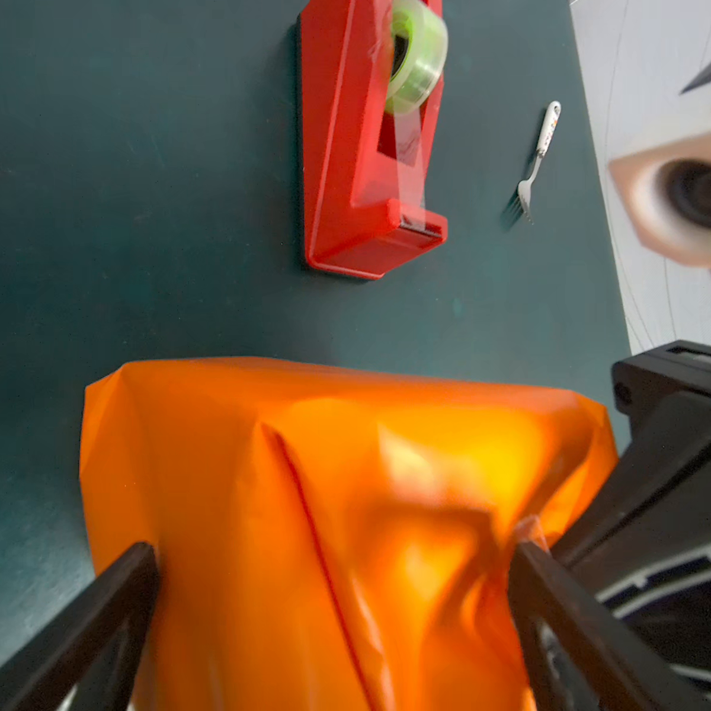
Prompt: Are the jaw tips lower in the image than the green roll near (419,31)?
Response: Yes.

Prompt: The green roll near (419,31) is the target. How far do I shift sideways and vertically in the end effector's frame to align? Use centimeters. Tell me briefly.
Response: It's 4.5 cm to the right and 12.8 cm up.

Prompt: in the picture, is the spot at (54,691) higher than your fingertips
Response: No.

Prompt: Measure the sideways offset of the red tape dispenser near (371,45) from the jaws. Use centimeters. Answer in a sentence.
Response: The left-right offset of the red tape dispenser near (371,45) with respect to the end effector is 2.3 cm to the right.

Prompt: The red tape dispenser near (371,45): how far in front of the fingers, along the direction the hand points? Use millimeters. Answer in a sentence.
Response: The approach depth from the fingertips to the red tape dispenser near (371,45) is about 175 mm.

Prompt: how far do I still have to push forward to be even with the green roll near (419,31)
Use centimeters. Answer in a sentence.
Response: Counting only the direction the gripper points, the green roll near (419,31) is ahead of the jaw tips by 17.3 cm.

